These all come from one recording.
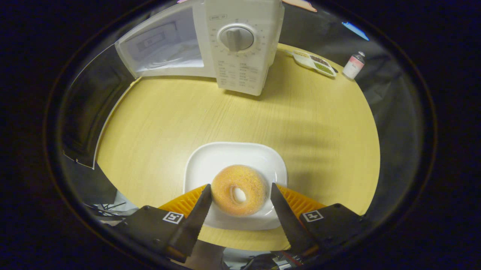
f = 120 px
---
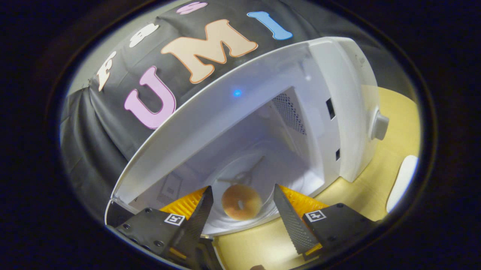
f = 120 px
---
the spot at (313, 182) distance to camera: 16.3 cm.
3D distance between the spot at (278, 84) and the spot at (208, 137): 6.4 cm.
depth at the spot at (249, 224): 16.0 cm.
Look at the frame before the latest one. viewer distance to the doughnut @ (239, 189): 13.7 cm.
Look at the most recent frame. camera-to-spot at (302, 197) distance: 9.8 cm.
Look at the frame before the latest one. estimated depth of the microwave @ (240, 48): 10.7 cm.
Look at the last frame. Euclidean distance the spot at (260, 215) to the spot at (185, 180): 24.6 cm.
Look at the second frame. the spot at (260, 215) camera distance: 16.6 cm.
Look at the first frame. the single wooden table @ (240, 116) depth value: 19.7 cm.
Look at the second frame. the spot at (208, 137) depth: 8.0 cm.
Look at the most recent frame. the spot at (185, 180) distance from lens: 31.0 cm.
